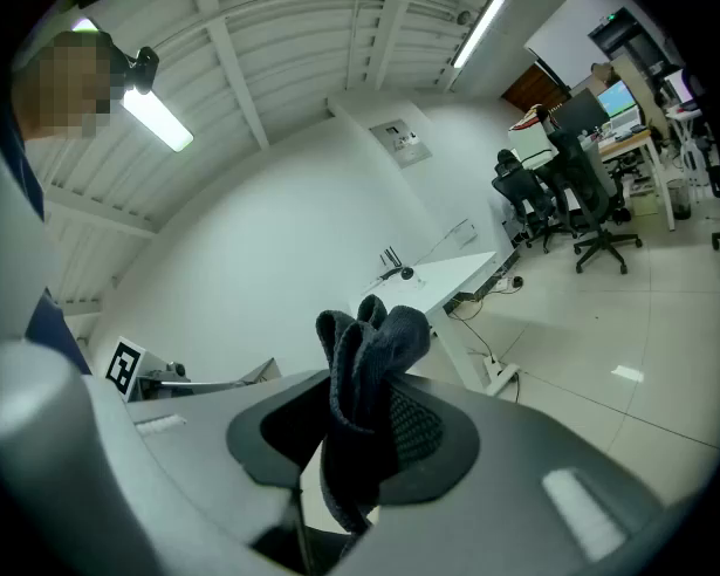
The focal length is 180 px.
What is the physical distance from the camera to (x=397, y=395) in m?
0.080

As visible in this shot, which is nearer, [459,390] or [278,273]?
[459,390]

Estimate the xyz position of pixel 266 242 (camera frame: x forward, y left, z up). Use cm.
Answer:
(155.3, 90.1, 43.3)

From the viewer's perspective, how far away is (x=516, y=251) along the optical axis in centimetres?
172.2

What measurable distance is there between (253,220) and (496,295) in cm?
252.6

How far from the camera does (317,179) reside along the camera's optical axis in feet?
5.252

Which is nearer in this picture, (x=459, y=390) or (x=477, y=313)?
(x=459, y=390)

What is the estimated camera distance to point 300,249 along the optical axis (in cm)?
160.4

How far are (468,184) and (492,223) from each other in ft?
1.670

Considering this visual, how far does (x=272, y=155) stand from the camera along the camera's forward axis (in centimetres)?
152.4

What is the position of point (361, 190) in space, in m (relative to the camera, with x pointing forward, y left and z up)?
(1.662, -0.013, 0.998)

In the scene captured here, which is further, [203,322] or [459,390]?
[203,322]

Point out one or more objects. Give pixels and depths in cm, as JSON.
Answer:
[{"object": "bunched dark blue cloth", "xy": [367, 367], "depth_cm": 8.8}]

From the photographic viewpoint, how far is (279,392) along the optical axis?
7.1cm

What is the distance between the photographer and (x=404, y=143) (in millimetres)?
1499

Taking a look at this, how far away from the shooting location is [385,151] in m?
1.477

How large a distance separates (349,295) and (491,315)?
4.287 ft

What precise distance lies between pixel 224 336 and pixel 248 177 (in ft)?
5.494
